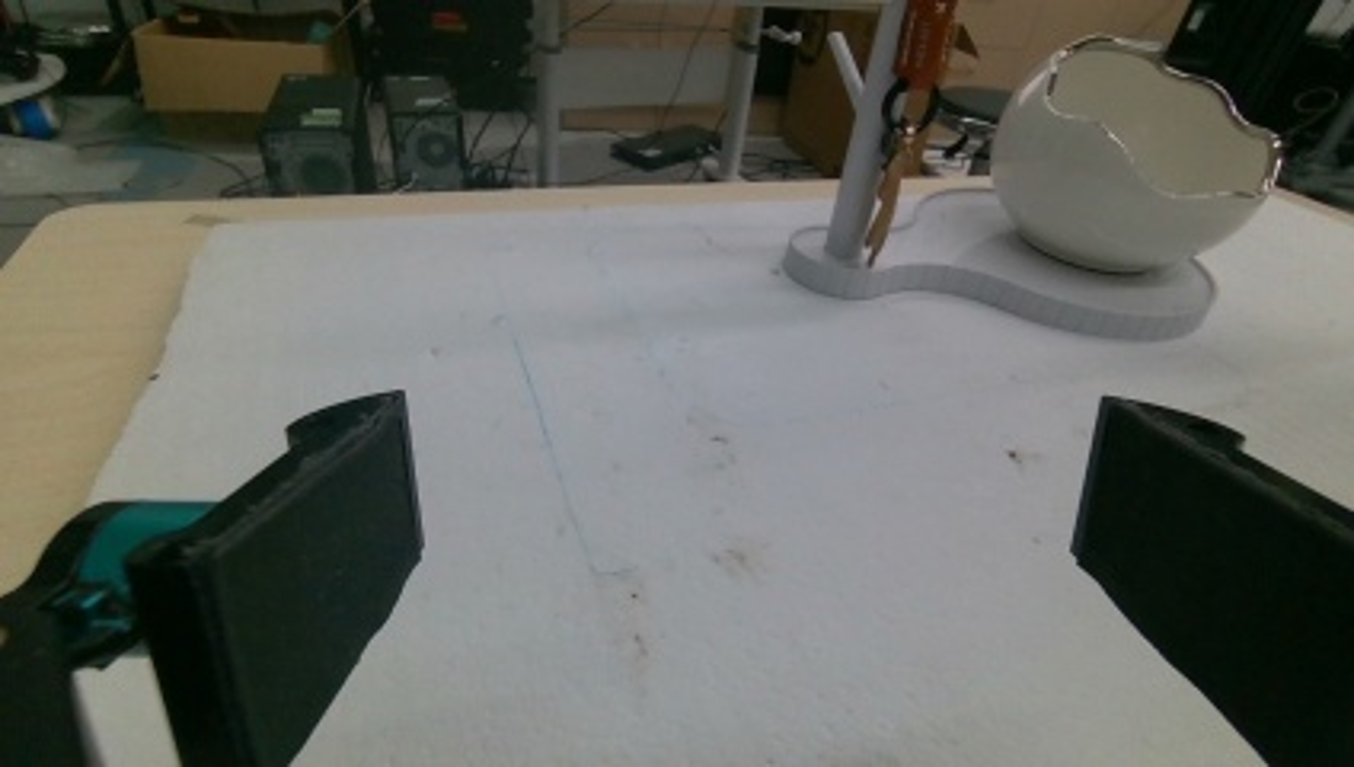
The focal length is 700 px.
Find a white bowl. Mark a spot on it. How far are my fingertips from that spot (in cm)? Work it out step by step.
Where the fingertips would meet: pixel (736, 429), depth: about 11.4 cm
White bowl: pixel (1135, 167), depth: about 32.7 cm
Ahead = object depth - fingertip depth = 32.7 - 11.4 = 21.3 cm
Right of the fingertips: about 20.8 cm
Down from the fingertips: about -11.0 cm
Straight-line distance = sqrt(ahead^2 + right^2 + down^2) = sqrt(21.3^2 + 20.8^2 + (-11.0)^2) = 31.7 cm
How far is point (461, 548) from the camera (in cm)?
20.5
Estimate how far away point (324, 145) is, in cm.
131.3
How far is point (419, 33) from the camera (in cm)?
240.8
